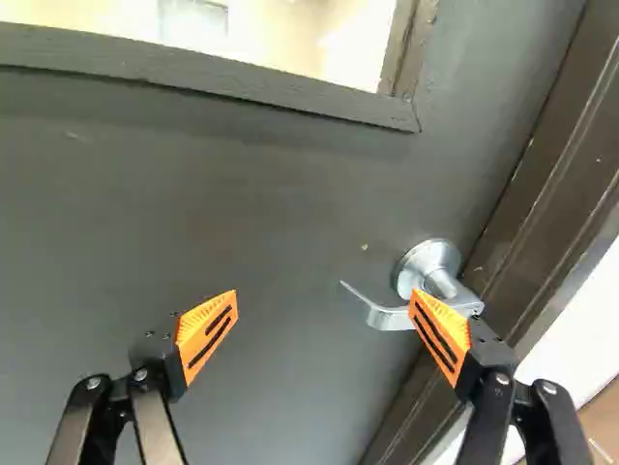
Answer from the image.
Q1. How far away does the spot at pixel (471, 289) sit from the point where this was shot?
A1. About 291 millimetres

Q2. Checking: how far is the spot at pixel (382, 263) from the spot at pixel (282, 241)?
A2. About 117 millimetres

Q3. What is the distance between the camera and the spot at pixel (530, 225)?
A3. About 234 millimetres

Q4. Please report the distance between the lens and the spot at pixel (258, 222).
A4. About 203 millimetres

Q5. Depth of the spot at pixel (306, 300) minus depth of the spot at pixel (282, 241)?
A5. About 40 millimetres

Q6. how far is it the spot at pixel (306, 300) to the spot at pixel (258, 222)
A6. About 106 millimetres

Q7. What's the distance to the spot at pixel (264, 142) from the camera position?
A7. About 176 millimetres

